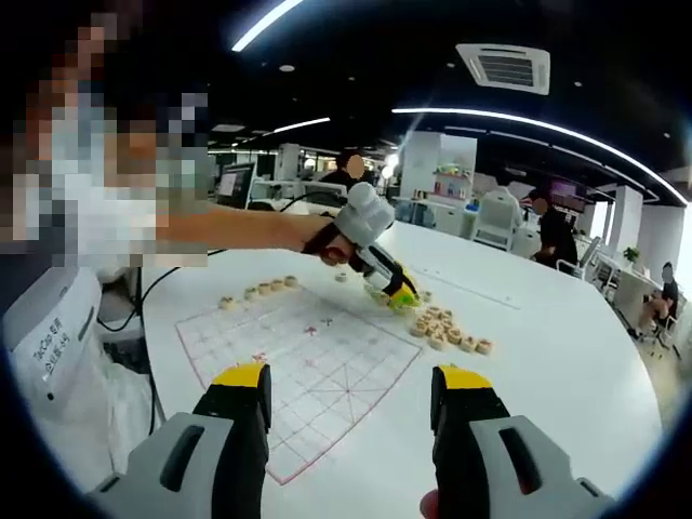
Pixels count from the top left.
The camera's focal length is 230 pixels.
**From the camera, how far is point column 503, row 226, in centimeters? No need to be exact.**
211cm

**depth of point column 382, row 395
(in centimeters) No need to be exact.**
22cm

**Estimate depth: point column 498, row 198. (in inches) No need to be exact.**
83in

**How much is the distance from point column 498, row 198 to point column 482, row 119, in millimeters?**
2706mm

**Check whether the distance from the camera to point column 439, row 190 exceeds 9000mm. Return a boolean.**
False

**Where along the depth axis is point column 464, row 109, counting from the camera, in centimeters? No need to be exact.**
299cm

